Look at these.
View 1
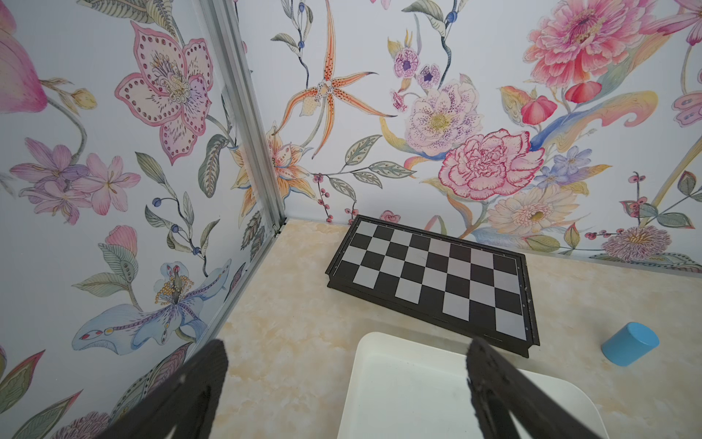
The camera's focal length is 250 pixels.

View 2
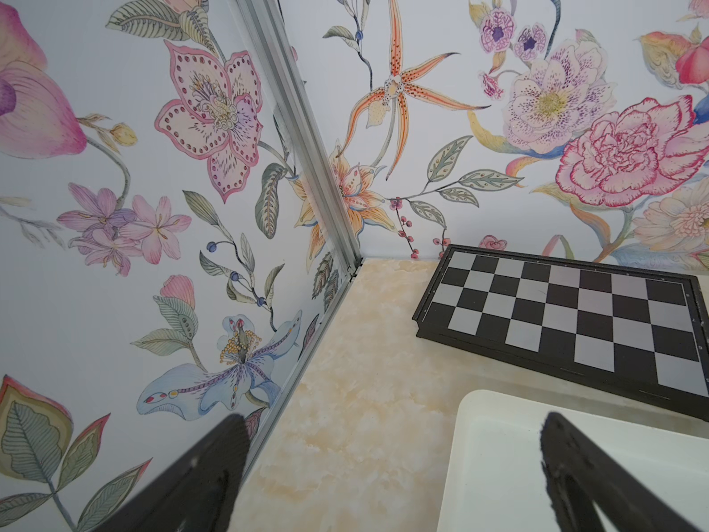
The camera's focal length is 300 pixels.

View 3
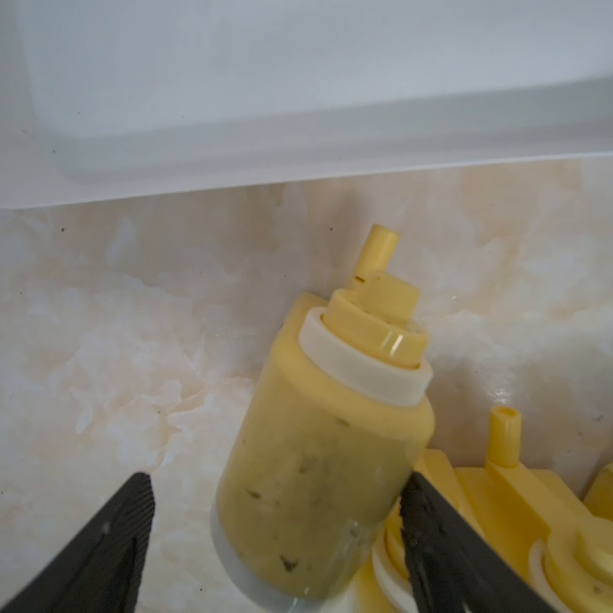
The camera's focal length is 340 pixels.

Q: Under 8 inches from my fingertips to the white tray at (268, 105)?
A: yes
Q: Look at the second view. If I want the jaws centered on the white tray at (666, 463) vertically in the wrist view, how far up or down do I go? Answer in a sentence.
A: Nudge it 7.4 inches down.
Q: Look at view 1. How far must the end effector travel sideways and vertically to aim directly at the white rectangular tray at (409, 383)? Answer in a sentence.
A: Move 3.2 inches right and 9.6 inches down.
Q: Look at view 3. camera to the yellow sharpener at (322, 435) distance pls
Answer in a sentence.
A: It's about 3.0 inches away.
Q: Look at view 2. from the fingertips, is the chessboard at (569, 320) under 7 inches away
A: no
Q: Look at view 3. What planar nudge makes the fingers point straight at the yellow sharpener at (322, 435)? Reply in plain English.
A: 0.4 inches right and 1.1 inches up to line up with the yellow sharpener at (322, 435).
